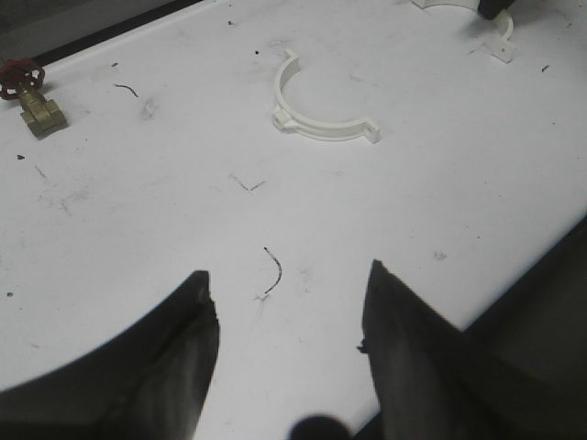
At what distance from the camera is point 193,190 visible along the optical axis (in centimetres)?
42.1

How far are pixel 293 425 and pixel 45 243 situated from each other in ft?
0.837

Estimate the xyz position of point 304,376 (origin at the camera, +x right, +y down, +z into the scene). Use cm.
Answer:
(0.7, 12.9, 33.0)

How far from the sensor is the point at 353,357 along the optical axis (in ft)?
1.110

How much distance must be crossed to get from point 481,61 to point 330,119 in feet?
0.665

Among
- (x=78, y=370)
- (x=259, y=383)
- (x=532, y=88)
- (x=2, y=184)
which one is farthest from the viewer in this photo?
(x=532, y=88)

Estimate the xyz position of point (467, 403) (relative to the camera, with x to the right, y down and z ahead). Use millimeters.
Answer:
(26, 30, 68)

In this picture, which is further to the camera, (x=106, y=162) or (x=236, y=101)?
(x=236, y=101)

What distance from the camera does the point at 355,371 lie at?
13.09 inches

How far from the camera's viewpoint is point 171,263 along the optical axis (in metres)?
0.379

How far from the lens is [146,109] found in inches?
18.77

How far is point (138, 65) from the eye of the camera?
1.685 ft

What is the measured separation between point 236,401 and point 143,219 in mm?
177

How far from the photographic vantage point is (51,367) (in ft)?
1.089

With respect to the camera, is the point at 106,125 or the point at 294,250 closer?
the point at 294,250

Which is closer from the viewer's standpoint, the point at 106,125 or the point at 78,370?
the point at 78,370

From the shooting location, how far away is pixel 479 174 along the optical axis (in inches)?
17.15

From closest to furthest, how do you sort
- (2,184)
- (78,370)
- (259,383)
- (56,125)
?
(78,370) < (259,383) < (2,184) < (56,125)

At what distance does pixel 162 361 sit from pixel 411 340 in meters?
0.047

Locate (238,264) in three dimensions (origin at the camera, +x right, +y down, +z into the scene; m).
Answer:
(-0.047, 0.055, 0.379)

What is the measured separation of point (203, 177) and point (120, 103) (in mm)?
137

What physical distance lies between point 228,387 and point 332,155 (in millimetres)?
232

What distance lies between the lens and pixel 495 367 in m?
0.074
